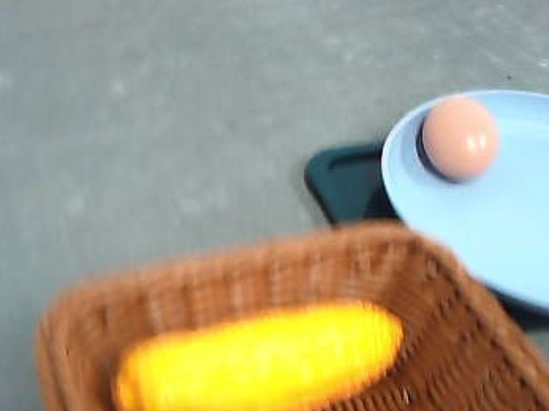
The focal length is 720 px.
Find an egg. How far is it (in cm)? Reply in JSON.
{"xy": [459, 136], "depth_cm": 45.0}
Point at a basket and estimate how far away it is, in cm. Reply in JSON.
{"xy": [507, 392], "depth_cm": 30.6}
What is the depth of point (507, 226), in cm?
44.7
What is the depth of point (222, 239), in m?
0.427
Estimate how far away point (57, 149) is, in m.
0.471
